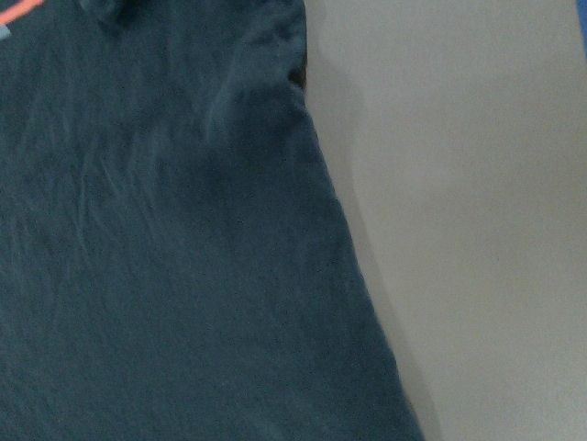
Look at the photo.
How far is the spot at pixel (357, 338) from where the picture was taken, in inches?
Around 8.6 inches.

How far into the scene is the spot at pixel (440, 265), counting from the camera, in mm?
Close to 201 millimeters.

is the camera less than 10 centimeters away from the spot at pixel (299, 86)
No.

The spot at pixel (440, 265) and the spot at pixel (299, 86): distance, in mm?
approx 109 millimeters

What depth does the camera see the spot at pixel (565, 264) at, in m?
Close to 0.185 meters.

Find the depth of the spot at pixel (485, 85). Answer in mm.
The spot at pixel (485, 85) sits about 180 millimeters away.

